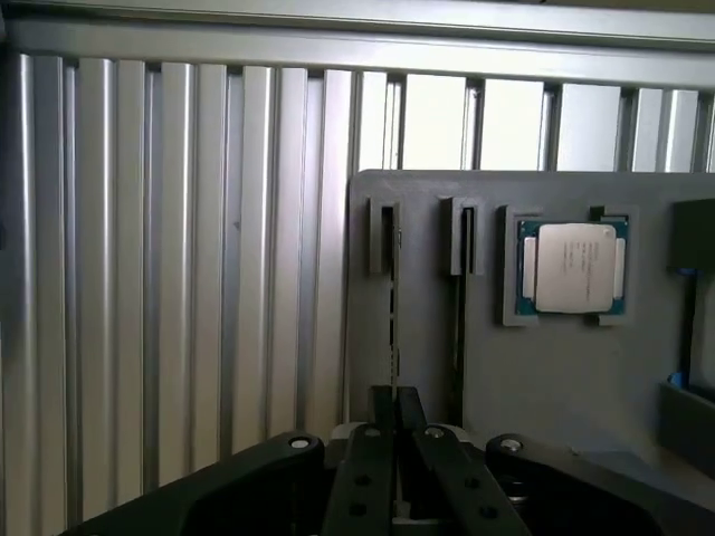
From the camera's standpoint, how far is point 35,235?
0.220 metres

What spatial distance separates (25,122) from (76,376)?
0.130m

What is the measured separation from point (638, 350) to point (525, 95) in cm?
14.2

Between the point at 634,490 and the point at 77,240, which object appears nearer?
the point at 634,490

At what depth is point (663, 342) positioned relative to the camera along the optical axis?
22.2cm

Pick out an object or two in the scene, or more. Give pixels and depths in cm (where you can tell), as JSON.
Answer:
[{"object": "silver ribbed metal desk", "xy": [168, 290], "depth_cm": 22.4}, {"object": "flat grey plastic tray", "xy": [430, 357], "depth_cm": 22.0}, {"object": "ram", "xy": [393, 296]}]

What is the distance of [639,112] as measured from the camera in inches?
8.77

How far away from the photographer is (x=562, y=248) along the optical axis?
204 millimetres

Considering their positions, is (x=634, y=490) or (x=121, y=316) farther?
(x=121, y=316)

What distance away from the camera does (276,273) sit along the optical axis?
8.84 inches

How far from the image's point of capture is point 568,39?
0.221 meters

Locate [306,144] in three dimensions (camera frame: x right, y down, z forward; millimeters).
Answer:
(-25, -65, 222)

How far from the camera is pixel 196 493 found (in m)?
0.082

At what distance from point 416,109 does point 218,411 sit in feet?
0.605

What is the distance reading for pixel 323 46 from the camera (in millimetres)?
217

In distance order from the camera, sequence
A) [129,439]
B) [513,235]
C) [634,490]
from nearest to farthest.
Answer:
1. [634,490]
2. [513,235]
3. [129,439]

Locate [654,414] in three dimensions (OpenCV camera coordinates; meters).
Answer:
(0.154, 0.073, 0.225)

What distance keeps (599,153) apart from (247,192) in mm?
180
